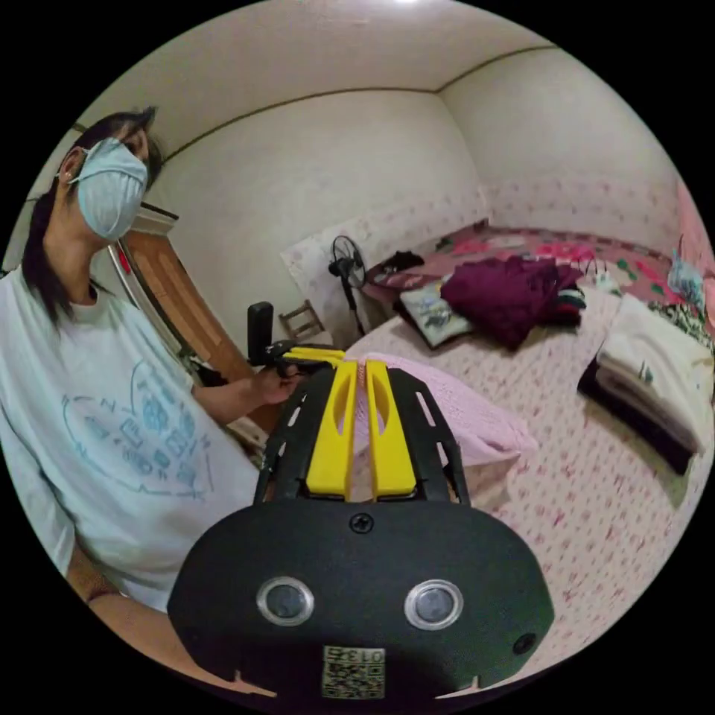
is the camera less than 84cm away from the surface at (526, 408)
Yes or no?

Yes.

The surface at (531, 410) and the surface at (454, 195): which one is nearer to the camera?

The surface at (531, 410).

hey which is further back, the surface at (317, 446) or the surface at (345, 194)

The surface at (345, 194).

